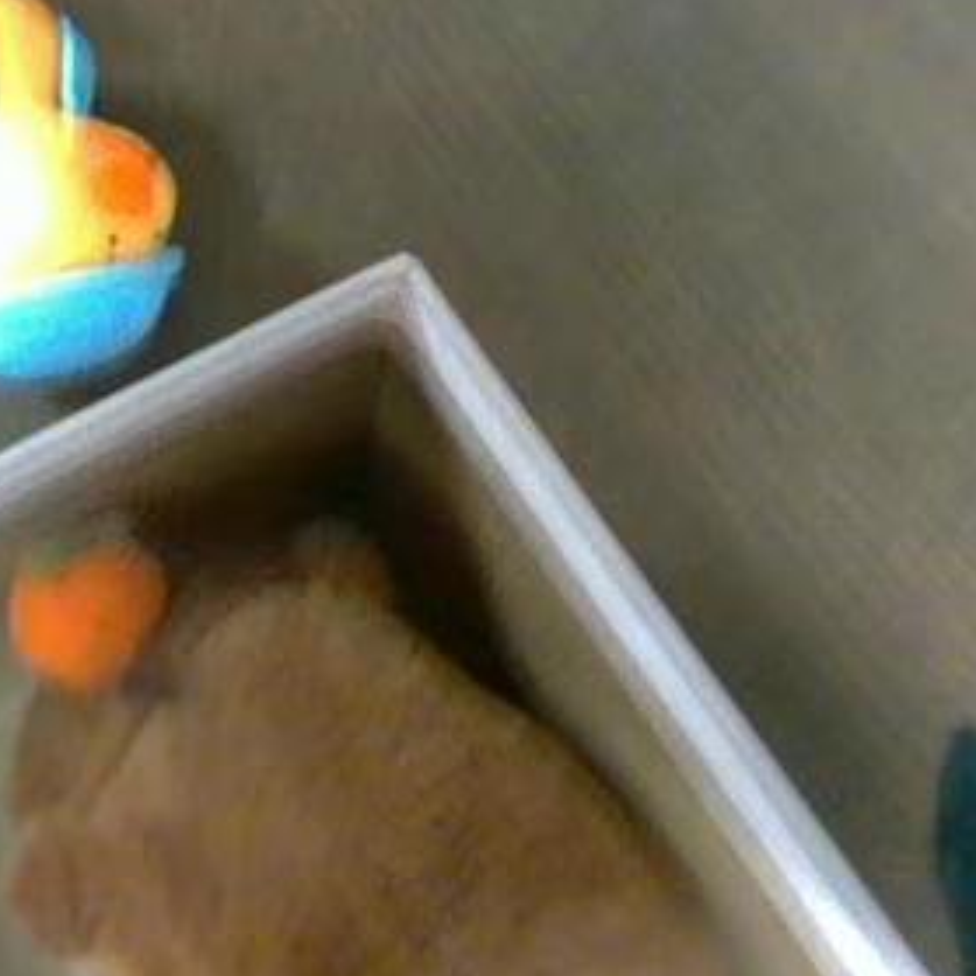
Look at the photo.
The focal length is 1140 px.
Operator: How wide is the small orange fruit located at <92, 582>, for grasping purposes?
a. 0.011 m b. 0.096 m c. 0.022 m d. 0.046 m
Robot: c. 0.022 m
